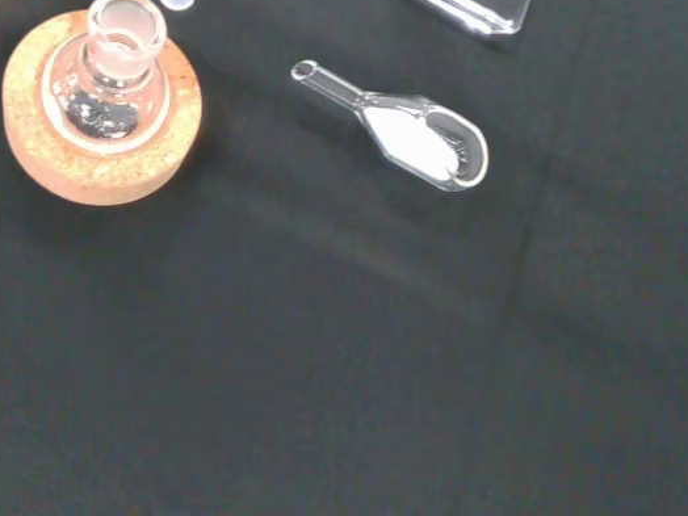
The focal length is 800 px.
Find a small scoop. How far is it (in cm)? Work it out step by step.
Location: (406, 135)
Edges: (295, 67), (486, 172)
Size in the image = sqrt((486 - 295)**2 + (172 - 67)**2) = 218 px
Physical size ~ 10.8 cm
Distance = focal length * physical size / size in the image = 800 * 10.8 / 218 = 39.6 cm
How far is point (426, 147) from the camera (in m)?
0.399
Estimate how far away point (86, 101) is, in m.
0.318
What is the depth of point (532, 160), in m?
0.431
